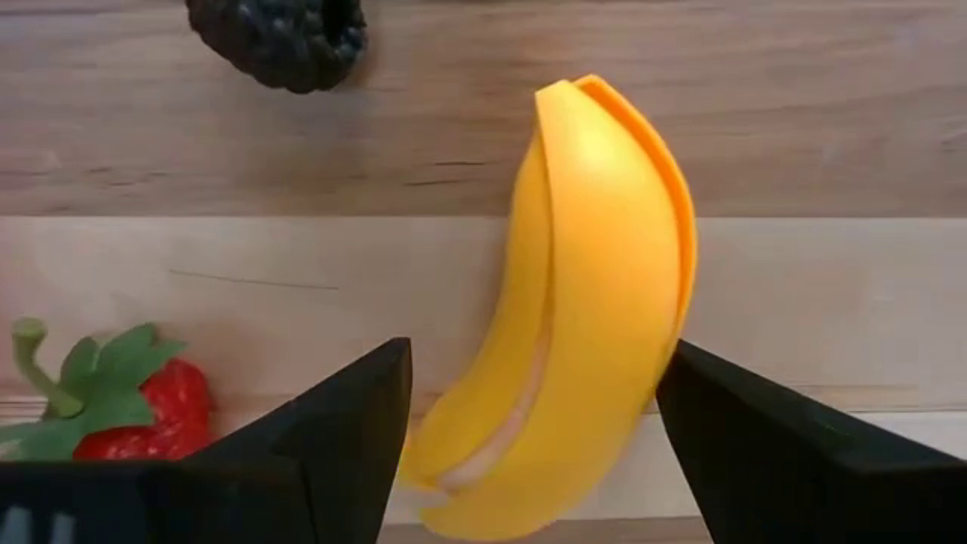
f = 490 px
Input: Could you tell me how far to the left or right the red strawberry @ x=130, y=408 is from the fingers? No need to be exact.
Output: 8 cm left, roughly.
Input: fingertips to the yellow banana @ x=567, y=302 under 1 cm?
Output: No
